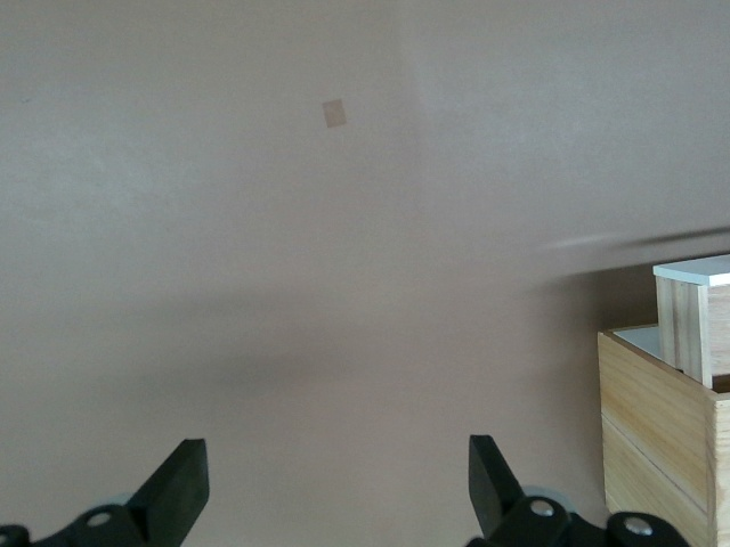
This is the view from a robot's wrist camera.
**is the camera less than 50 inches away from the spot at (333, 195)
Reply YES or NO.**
YES.

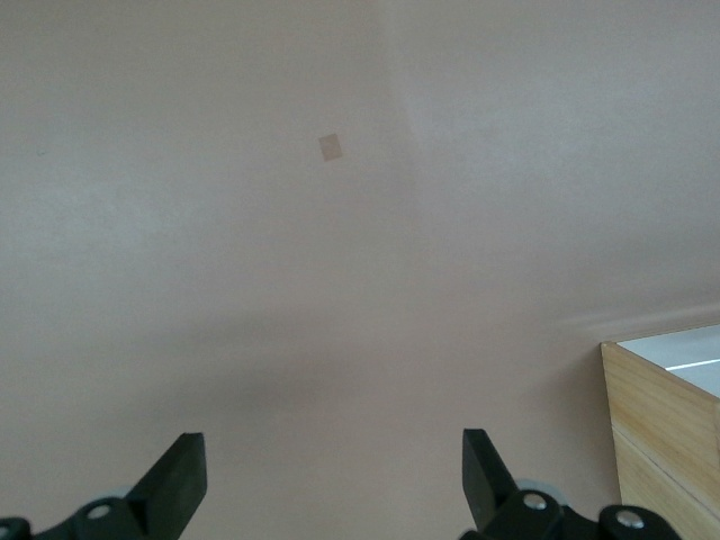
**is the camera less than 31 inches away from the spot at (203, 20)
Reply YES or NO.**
YES.

